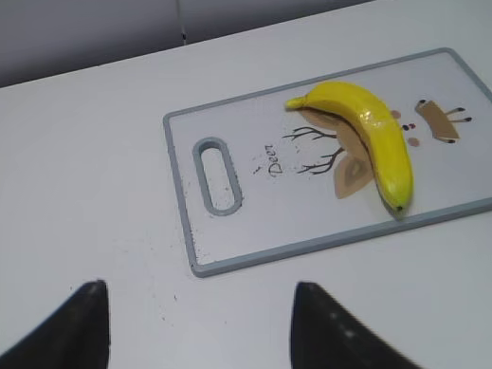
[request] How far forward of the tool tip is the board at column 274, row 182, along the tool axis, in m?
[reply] 0.366 meters or so.
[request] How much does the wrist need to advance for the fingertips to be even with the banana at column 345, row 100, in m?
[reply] I'd say 0.406 meters.
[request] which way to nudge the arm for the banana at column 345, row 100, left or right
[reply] For the banana at column 345, row 100, it's right.
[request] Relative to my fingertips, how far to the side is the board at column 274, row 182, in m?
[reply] Best guess: 0.084 meters right.
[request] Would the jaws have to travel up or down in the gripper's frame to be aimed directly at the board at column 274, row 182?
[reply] It's down in the gripper's frame.
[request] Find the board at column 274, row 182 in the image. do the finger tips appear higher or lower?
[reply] The finger tips are lower in the image.
